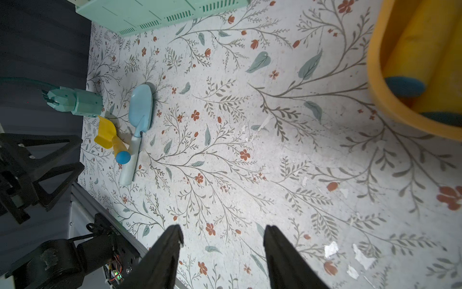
- To extend this photo's scene beyond the yellow shovel at pixel [106, 139], continuing away from the gripper, should I add canvas on the right or left edge?
a: right
b: left
- b
- Would a small pan to the left move the mint-green file holder at pixel [129, 17] closer to the edge of the picture?
a: yes
b: no
- b
